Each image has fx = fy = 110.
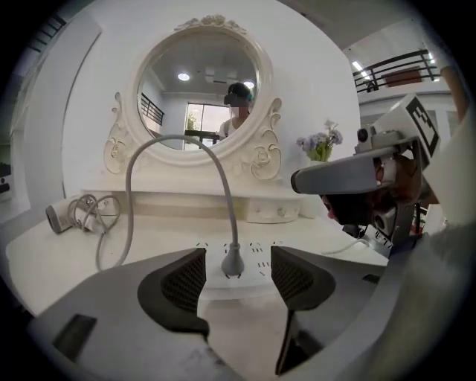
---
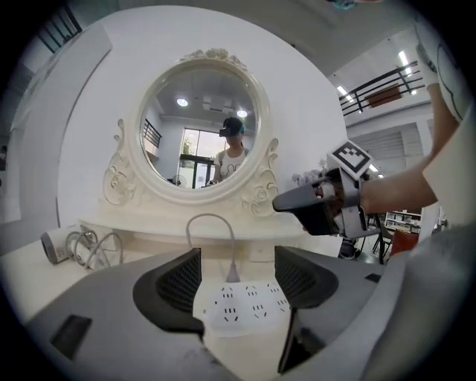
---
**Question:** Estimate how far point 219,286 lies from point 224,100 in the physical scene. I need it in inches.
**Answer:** About 24.2 inches.

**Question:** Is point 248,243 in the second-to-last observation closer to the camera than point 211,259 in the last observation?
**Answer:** Yep.

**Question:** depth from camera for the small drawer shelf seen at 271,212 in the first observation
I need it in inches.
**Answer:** About 12.3 inches.

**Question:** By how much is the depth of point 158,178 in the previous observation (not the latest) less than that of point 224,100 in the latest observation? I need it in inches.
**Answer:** 2.5 inches.

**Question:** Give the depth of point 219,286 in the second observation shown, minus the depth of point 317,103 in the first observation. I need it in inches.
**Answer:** -7.9 inches.

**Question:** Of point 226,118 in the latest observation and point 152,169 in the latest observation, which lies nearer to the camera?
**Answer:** Point 152,169 in the latest observation.

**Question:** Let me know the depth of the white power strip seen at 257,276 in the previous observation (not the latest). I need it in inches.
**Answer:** About 5.9 inches.

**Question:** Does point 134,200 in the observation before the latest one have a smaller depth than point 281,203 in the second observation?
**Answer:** Nope.

